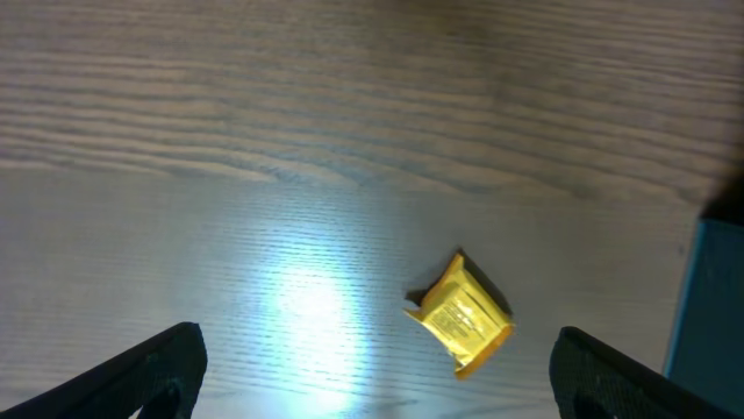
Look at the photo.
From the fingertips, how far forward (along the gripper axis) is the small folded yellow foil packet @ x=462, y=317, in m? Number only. 0.141
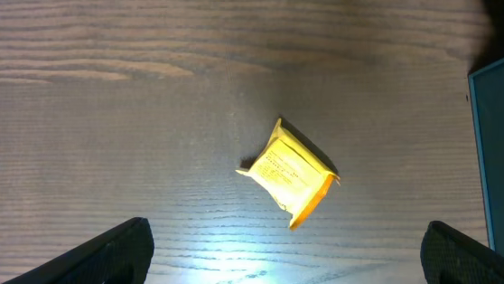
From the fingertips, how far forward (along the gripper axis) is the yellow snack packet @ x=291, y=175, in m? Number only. 0.129
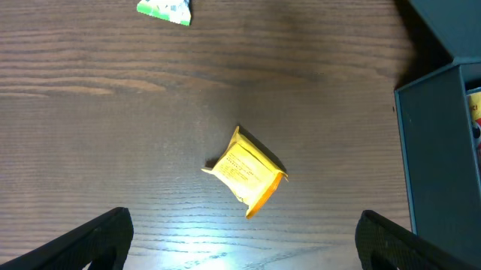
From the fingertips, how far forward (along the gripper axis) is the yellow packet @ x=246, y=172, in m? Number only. 0.130
